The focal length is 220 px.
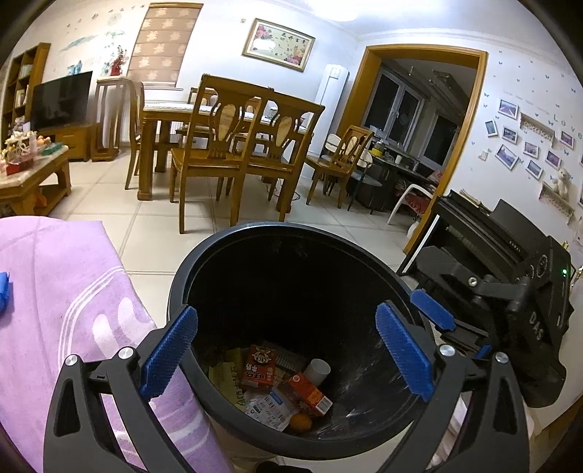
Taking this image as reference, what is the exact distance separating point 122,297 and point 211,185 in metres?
2.276

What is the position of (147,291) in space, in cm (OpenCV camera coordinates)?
(-73.0, 25.2, 100.6)

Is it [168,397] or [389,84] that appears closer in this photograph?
[168,397]

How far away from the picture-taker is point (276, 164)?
1.735 m

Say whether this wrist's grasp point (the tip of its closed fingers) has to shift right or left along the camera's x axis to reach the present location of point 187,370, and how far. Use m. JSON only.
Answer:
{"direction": "left", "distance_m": 0.066}

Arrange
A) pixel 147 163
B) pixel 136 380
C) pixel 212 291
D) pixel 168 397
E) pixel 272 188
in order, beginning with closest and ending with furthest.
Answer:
pixel 136 380, pixel 168 397, pixel 212 291, pixel 147 163, pixel 272 188

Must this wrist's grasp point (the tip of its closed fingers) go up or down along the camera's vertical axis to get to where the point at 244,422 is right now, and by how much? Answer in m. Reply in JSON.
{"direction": "down", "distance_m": 0.077}

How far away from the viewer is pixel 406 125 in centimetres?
386.3

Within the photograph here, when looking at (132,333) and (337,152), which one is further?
(337,152)

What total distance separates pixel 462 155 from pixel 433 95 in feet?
10.783

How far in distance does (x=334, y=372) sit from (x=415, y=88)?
208.85 inches

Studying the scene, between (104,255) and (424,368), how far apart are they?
25.8cm

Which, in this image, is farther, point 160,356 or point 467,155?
point 467,155

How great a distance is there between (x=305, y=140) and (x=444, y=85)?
11.475 feet

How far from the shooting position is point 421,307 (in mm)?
204

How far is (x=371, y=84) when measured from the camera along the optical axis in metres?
2.868

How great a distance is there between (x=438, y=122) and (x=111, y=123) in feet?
20.251

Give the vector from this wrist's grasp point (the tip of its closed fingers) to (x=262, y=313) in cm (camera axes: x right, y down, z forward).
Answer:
(-4.1, 8.7, 24.8)

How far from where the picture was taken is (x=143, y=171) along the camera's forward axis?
1.518m

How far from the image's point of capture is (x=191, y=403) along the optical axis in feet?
0.337

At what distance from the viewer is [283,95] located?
120.4 centimetres

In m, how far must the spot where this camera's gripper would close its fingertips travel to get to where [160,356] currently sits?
0.078

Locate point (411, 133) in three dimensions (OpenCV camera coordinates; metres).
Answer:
(2.770, -2.465, 3.997)

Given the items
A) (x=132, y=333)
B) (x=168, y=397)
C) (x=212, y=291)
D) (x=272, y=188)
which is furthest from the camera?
(x=272, y=188)

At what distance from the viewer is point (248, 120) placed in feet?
4.343

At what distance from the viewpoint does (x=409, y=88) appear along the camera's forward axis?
131.78 inches

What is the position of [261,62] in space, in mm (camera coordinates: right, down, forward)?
(-367, -2721, 2537)
